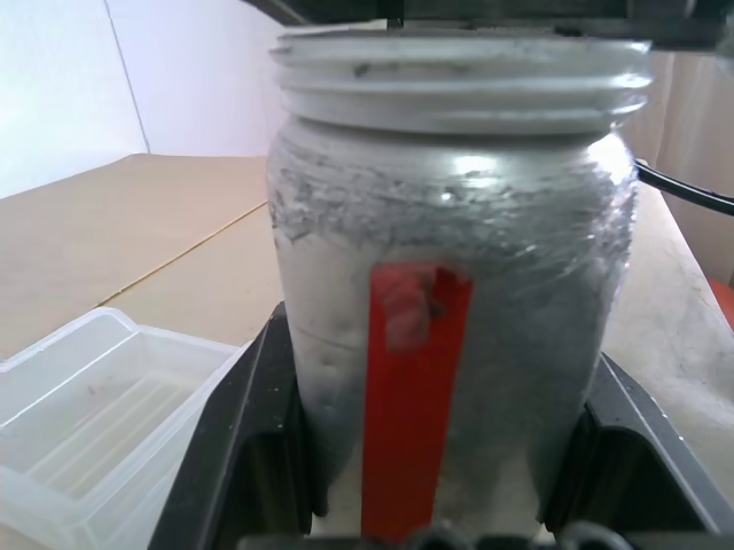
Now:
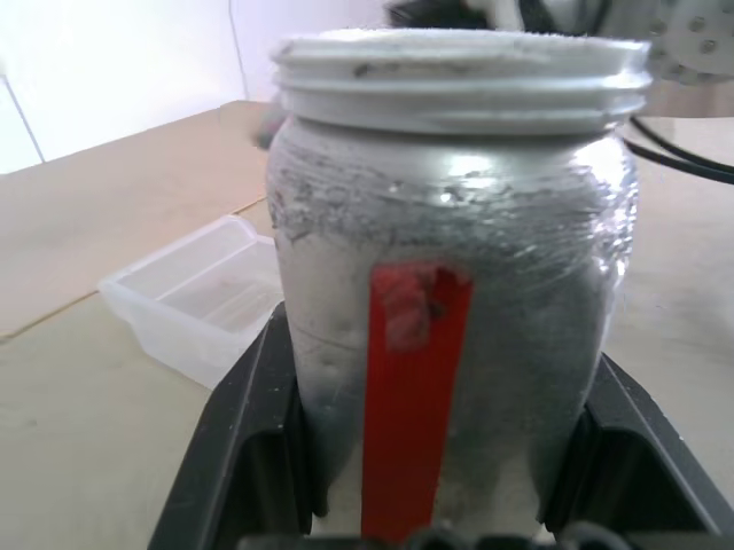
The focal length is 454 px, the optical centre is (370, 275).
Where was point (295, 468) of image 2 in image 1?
on the gripper
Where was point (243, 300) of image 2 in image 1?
[123, 399]
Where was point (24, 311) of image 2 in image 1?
out of view
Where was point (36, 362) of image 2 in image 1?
out of view
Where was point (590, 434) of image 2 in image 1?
on the gripper
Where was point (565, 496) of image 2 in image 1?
on the gripper
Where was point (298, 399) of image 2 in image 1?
on the gripper
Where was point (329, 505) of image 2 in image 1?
on the gripper
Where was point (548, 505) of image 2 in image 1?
on the gripper
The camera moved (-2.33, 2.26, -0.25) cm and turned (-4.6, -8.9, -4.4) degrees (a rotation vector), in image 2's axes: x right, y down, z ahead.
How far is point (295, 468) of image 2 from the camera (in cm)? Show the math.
In image 1: it moves with the camera, so can't triangulate
Estimated depth ≈ 6.2 cm
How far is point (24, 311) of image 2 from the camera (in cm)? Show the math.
In image 1: out of view, so can't triangulate
Estimated depth ≈ 27.0 cm
